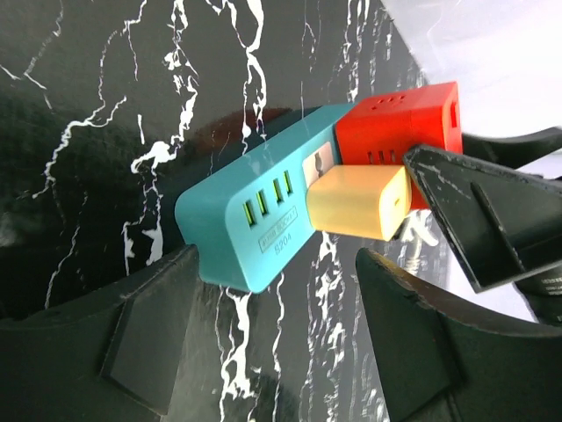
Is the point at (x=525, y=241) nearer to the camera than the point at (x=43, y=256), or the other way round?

The point at (x=43, y=256)

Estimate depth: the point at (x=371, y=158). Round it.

8 inches

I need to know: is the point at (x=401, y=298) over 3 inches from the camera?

Yes

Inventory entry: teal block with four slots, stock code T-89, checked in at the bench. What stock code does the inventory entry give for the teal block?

The stock code is T-89.

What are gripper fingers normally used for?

They are used to grasp and hold objects.

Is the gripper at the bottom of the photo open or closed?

The gripper is open, with a gap between its fingers.

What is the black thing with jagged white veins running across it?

A marble-look surface

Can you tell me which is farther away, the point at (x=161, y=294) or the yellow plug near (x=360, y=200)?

The yellow plug near (x=360, y=200)

